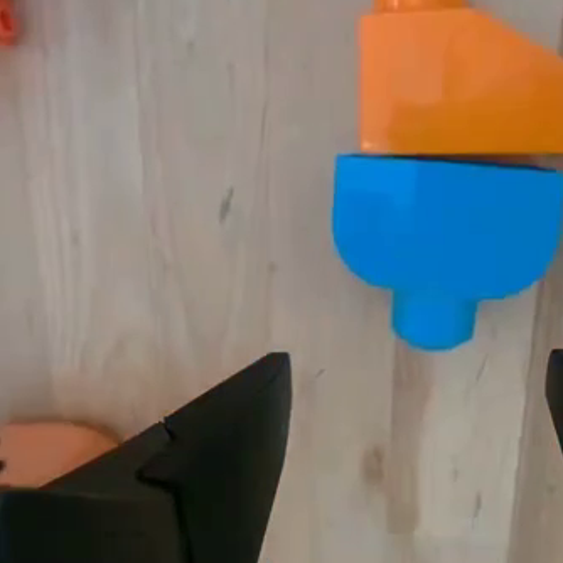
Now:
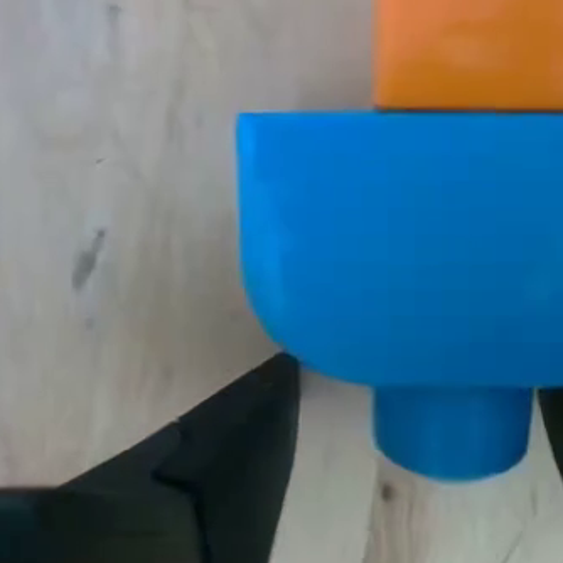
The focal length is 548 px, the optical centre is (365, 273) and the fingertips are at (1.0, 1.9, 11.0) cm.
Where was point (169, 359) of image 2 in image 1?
[273, 261]
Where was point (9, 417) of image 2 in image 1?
[190, 300]
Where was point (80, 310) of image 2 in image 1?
[223, 235]
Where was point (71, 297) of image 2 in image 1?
[218, 227]
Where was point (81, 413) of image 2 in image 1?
[227, 296]
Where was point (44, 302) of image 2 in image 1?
[204, 231]
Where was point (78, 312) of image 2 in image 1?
[222, 235]
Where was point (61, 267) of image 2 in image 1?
[212, 210]
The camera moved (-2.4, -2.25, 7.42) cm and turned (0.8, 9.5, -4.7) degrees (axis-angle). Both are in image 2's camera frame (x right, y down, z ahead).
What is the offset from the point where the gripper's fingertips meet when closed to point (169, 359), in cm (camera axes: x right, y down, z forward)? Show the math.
Same point in image 1: (273, 261)
Lens distortion: small
Corrected for the turn = (273, 261) rotated by (-0.8, -9.5, 4.7) degrees = (177, 257)
Shift in y = 257 − 359 = -102 px
Pixels from centre = 257 − 273 = -16 px
Depth = (focal length × move down − pixels from centre × move ahead) ÷ shift = (548 × (-2.25) − (-16) × 7.42) ÷ (-102) = (-1233 − (-118.72)) ÷ (-102) = -1114.28 ÷ (-102) = 10.9 cm
Right of the camera = (x − centre x) × depth ÷ focal length = (169 − 365) × 10.9 ÷ 548 = -3.9 cm
Down from the camera = (y − centre y) × depth ÷ focal length = (359 − 273) × 10.9 ÷ 548 = 1.7 cm
From the fingertips = (right, down, depth) − fingertips = (-3.9, 1.7, 10.9) − (1.0, 1.9, 11.0) = (-4.9, -0.2, -0.1) cm
Between the fingers? maybe
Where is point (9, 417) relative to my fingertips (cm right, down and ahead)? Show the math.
Same point in image 1: (190, 300)
Lens distortion: small
Corrected for the turn = (190, 300) rotated by (-0.8, -9.5, 4.7) degrees = (81, 291)
Shift in y = 291 − 417 = -126 px
Pixels from centre = 291 − 273 = 18 px
Depth = (focal length × move down − pixels from centre × move ahead) ÷ shift = (548 × (-2.25) − 18 × 7.42) ÷ (-126) = (-1233 − 133.56) ÷ (-126) = -1366.56 ÷ (-126) = 10.8 cm
Right of the camera = (x − centre x) × depth ÷ focal length = (9 − 365) × 10.8 ÷ 548 = -7.0 cm
Down from the camera = (y − centre y) × depth ÷ focal length = (417 − 273) × 10.8 ÷ 548 = 2.8 cm
From the fingertips = (right, down, depth) − fingertips = (-7.0, 2.8, 10.8) − (1.0, 1.9, 11.0) = (-8.0, 0.9, -0.2) cm
Between the fingers? no
